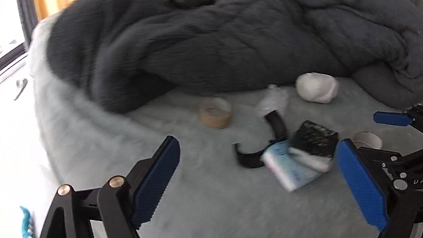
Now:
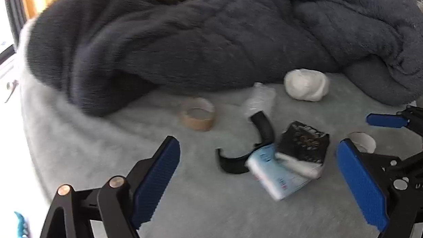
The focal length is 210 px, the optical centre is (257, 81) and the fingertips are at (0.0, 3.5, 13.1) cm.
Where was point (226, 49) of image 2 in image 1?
[242, 53]
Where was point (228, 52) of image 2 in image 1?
[244, 55]
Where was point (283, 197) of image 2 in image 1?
[296, 189]
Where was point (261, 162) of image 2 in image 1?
[276, 156]
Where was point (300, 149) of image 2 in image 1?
[312, 145]
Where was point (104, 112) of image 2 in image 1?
[124, 108]
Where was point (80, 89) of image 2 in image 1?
[101, 86]
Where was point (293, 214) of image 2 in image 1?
[305, 206]
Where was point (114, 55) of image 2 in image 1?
[137, 54]
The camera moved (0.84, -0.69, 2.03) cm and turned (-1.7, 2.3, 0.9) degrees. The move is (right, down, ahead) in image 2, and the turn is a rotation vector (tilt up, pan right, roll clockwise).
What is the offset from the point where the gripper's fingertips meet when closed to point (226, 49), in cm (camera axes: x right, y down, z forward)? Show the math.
In image 1: (242, 53)
Lens distortion: small
Without the rotation = (242, 53) rotated by (1.7, -2.3, -0.9) degrees = (233, 47)
Parallax in x = 233 - 226 = 7 px, too small to triangulate
Depth by eye ≈ 31.6 cm
Right of the camera = (x - centre x) · depth / focal length = (226 - 257) · 31.6 / 210 = -4.7 cm
Down from the camera = (y - centre y) · depth / focal length = (49 - 81) · 31.6 / 210 = -4.8 cm
Offset = (right, down, depth) - fingertips = (-4.7, -4.8, 31.6) - (0.0, 3.5, 13.1) = (-4.7, -8.3, 18.5) cm
Between the fingers? no
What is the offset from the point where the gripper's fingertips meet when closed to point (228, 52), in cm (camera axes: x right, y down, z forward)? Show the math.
In image 1: (244, 55)
Lens distortion: small
Without the rotation = (244, 55) rotated by (1.7, -2.3, -0.9) degrees = (235, 49)
Parallax in x = 235 - 228 = 7 px, too small to triangulate
Depth by eye ≈ 31.6 cm
Right of the camera ≈ -4.3 cm
Down from the camera ≈ -4.5 cm
Offset = (right, down, depth) - fingertips = (-4.3, -4.5, 31.6) - (0.0, 3.5, 13.1) = (-4.3, -8.0, 18.5) cm
Between the fingers? no
